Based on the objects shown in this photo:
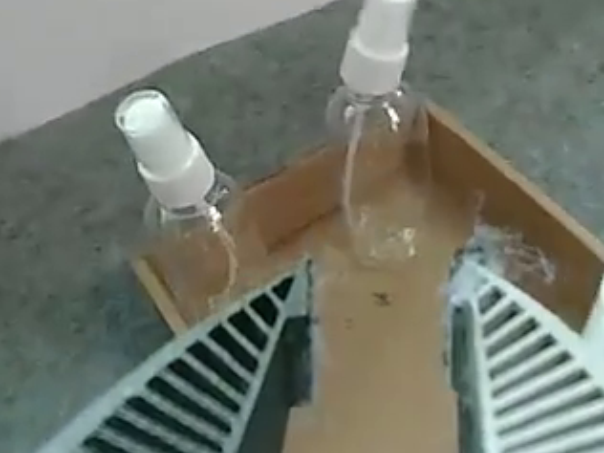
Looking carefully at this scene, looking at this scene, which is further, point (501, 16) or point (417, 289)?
point (501, 16)

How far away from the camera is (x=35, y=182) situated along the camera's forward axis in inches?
18.50

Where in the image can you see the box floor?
(390, 400)

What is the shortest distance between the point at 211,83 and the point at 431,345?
0.212 metres

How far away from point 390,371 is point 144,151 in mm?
145

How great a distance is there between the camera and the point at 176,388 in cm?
10.7

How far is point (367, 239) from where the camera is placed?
0.404 m

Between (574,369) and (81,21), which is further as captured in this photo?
(81,21)

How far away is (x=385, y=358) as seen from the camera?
0.367 m

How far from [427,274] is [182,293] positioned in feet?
0.358

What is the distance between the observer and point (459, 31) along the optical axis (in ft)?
1.605

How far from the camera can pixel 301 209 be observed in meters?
0.407

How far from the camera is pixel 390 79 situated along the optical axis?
31.3cm

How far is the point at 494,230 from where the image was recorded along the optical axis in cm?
39.3

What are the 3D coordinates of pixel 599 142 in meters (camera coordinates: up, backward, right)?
(0.041, -0.419, 0.147)

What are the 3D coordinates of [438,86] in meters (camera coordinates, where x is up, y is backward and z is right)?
(0.076, -0.464, 0.075)

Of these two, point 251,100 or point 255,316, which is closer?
point 255,316

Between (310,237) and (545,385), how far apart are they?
0.311 m
